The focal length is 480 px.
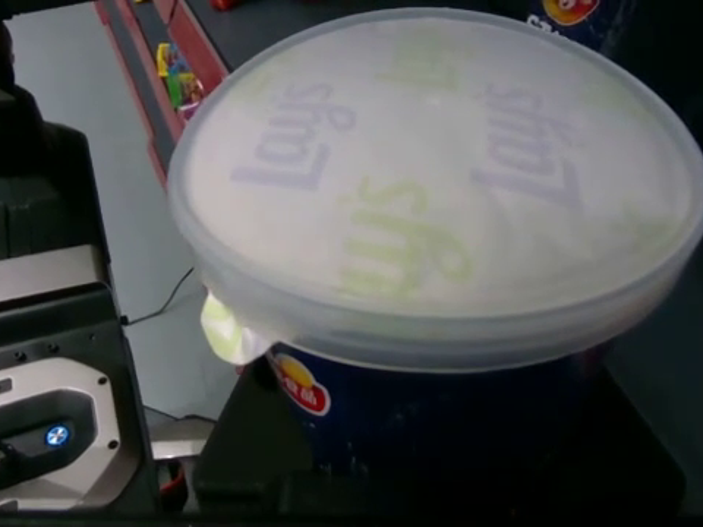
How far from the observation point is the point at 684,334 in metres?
0.346

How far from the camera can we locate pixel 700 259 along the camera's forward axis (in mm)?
386

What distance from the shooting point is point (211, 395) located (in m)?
1.196

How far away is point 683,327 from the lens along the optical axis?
1.146ft

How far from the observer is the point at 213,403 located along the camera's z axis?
46.90 inches
